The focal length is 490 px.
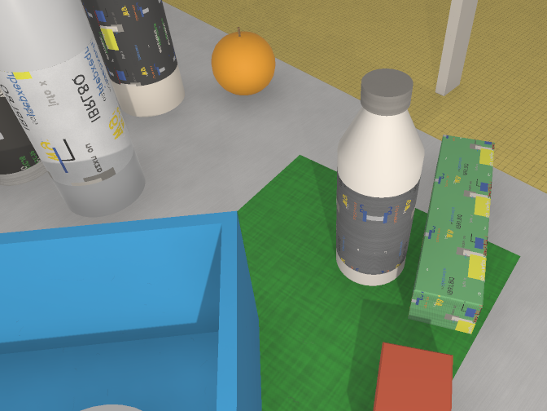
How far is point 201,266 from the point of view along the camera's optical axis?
1.012 feet

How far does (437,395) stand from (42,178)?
0.42 m

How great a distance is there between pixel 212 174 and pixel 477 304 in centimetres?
27.7

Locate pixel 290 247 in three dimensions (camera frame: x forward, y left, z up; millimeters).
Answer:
(418, -14, -36)

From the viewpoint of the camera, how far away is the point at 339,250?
38.4 centimetres

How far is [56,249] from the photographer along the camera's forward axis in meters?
0.29

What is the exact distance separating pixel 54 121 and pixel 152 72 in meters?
0.17

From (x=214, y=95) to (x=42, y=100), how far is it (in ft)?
0.79

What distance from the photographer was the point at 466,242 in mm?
357

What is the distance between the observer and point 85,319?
34.3cm

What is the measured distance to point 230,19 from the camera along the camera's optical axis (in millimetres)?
2165

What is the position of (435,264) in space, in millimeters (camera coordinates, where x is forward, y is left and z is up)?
(346, -116, -42)

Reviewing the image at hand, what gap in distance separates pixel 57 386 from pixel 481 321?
0.995 ft

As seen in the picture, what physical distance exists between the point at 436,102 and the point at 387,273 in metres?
1.41

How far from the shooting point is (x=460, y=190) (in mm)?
394

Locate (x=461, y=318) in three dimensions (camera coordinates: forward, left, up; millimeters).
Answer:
(338, -132, -79)

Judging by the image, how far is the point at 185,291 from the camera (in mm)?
327

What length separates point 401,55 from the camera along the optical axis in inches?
73.31
